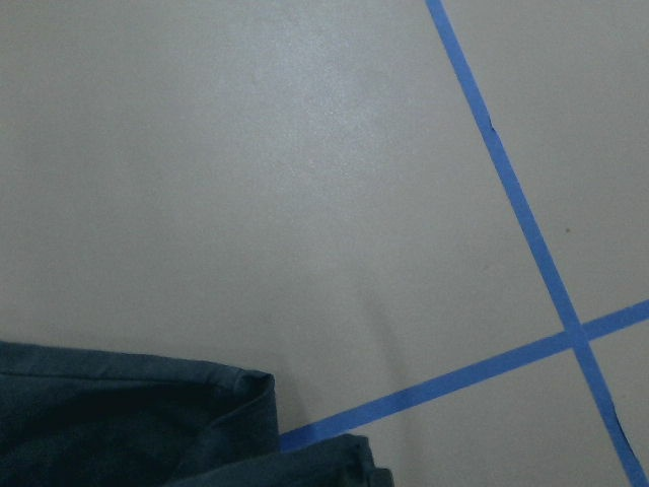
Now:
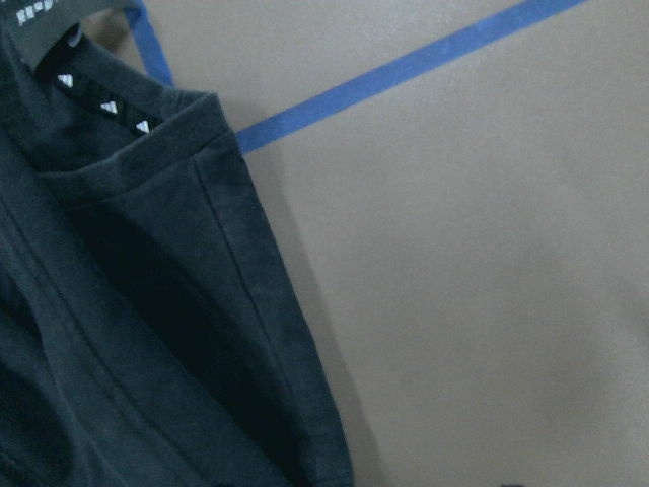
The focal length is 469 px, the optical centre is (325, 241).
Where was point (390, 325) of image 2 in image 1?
out of view
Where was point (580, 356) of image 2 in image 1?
out of view
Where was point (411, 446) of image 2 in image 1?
out of view
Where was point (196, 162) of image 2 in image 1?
out of view
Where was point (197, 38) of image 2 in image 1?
out of view
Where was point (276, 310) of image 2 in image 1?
out of view
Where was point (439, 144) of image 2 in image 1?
out of view
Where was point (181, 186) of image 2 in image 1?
out of view
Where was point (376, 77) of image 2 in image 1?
out of view
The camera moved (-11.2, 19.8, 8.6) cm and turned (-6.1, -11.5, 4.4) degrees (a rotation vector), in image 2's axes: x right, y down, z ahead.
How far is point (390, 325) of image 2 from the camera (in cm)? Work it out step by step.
Match in image 1: out of view, so can't triangulate
Estimated depth ≈ 17.0 cm
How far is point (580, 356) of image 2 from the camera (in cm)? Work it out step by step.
Match in image 1: out of view, so can't triangulate
Estimated depth ≈ 15.9 cm
